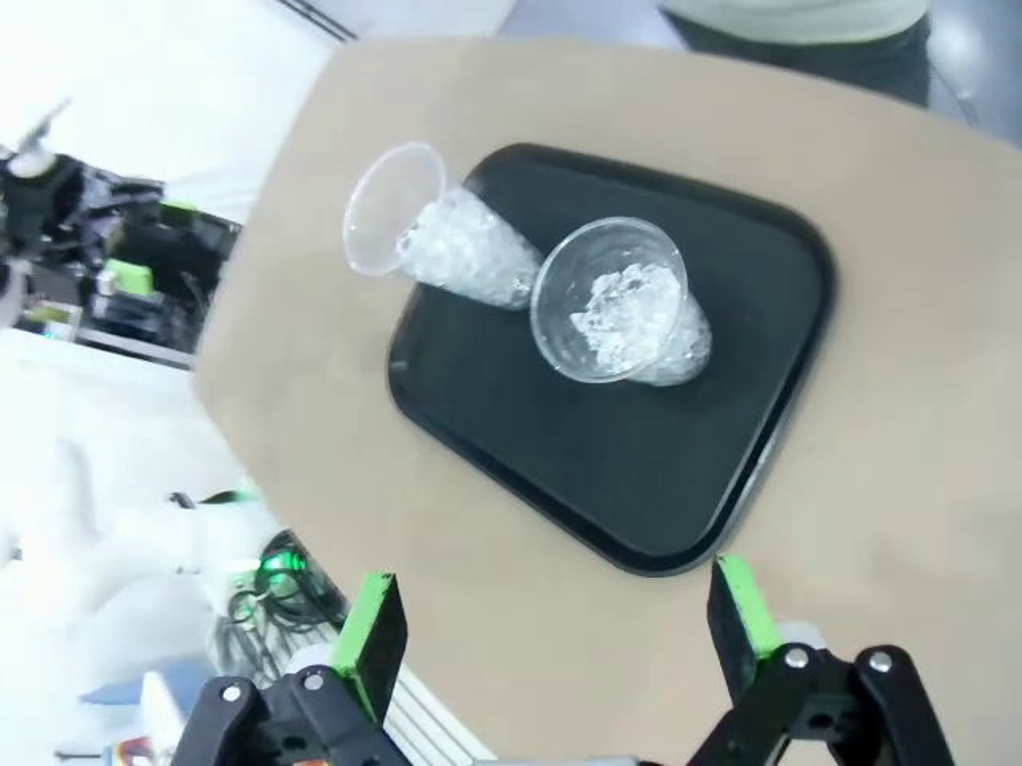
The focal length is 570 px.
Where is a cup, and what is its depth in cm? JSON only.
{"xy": [615, 315], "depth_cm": 33.4}
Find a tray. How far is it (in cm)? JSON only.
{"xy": [644, 471], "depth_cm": 37.8}
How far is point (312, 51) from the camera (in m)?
1.950
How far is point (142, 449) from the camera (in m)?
1.581
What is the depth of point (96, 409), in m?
1.410
